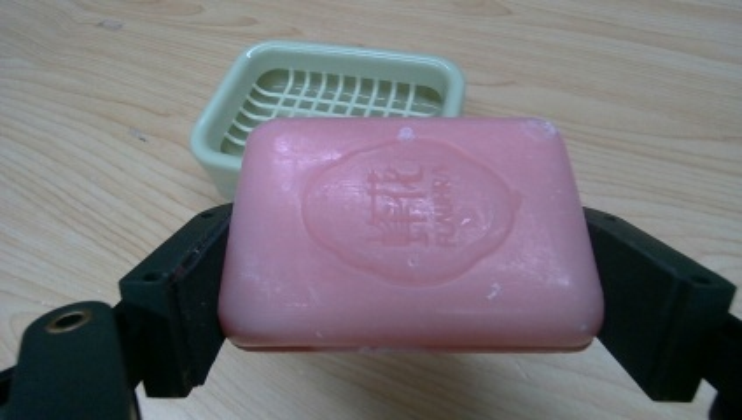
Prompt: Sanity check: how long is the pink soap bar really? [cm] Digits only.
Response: 7.1

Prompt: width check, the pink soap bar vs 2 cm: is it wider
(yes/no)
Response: yes

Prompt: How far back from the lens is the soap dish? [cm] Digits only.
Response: 21.0

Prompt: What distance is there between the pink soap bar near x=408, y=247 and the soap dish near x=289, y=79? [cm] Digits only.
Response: 16.7

